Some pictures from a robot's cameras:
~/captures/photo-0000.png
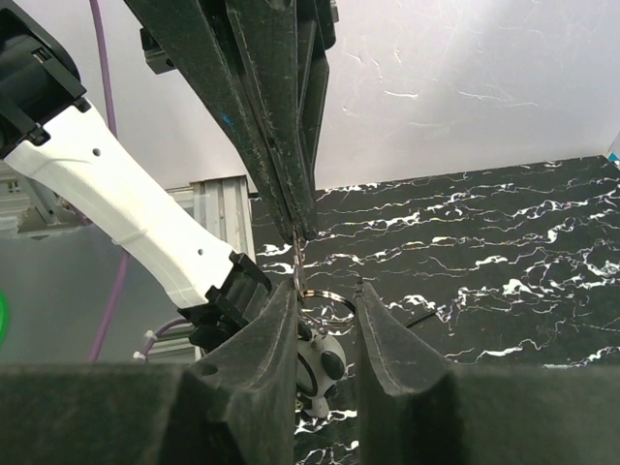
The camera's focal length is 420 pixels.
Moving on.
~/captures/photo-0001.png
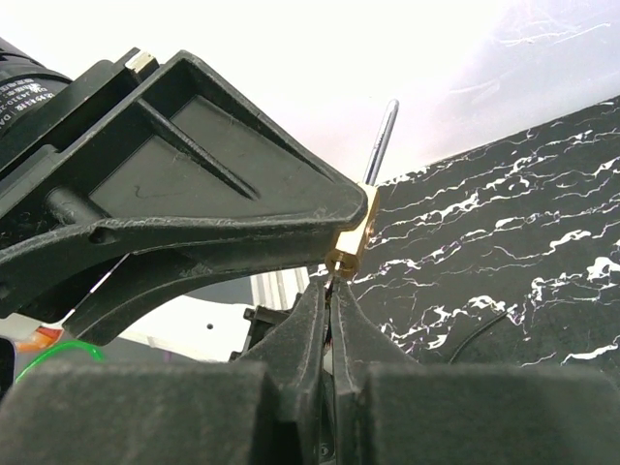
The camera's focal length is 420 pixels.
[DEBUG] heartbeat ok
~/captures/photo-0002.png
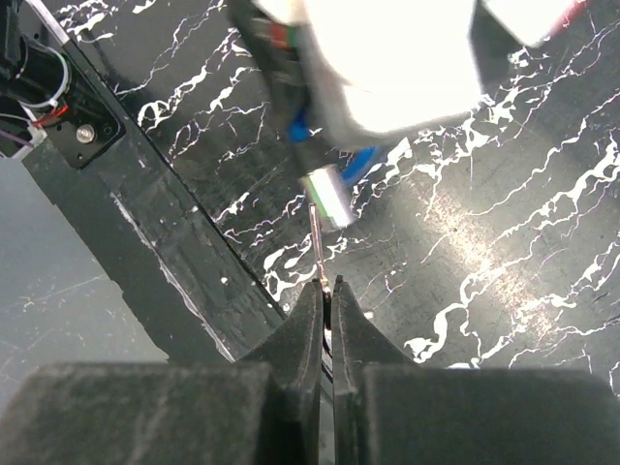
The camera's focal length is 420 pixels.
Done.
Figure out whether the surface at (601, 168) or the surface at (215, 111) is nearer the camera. the surface at (601, 168)
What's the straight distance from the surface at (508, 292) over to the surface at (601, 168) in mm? 137 mm
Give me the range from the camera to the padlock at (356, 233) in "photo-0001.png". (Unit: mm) 141 mm
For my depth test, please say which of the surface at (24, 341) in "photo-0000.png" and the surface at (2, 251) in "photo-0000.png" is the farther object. the surface at (2, 251) in "photo-0000.png"
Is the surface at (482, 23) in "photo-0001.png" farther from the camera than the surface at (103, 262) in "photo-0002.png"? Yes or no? yes
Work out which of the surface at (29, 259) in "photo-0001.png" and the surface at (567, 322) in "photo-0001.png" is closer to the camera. the surface at (29, 259) in "photo-0001.png"
